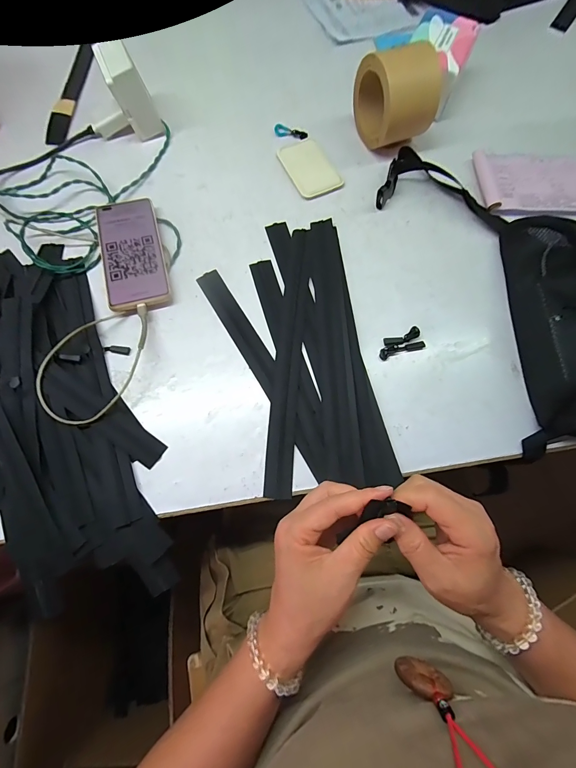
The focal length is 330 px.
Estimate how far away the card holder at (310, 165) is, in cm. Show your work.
Edges: (293, 143), (326, 194)
Physical span ~ 9.1 cm
Span in pixels = sqrt((326 - 293)**2 + (194 - 143)**2) = 61 px
Distance from the camera = focal length * physical span / span in pixels = 330 * 9.1 / 61 = 49.2 cm
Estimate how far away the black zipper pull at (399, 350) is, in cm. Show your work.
Edges: (378, 355), (424, 342)
Physical span ~ 5.9 cm
Span in pixels = sqrt((424 - 378)**2 + (355 - 342)**2) = 48 px
Distance from the camera = focal length * physical span / span in pixels = 330 * 5.9 / 48 = 40.6 cm
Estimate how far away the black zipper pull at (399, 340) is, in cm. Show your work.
Edges: (384, 345), (420, 331)
Physical span ~ 4.8 cm
Span in pixels = sqrt((420 - 384)**2 + (345 - 331)**2) = 39 px
Distance from the camera = focal length * physical span / span in pixels = 330 * 4.8 / 39 = 40.6 cm
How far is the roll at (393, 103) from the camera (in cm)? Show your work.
Edges: (398, 46), (397, 144)
Physical span ~ 14.0 cm
Span in pixels = sqrt((398 - 397)**2 + (144 - 46)**2) = 98 px
Distance from the camera = focal length * physical span / span in pixels = 330 * 14.0 / 98 = 47.1 cm
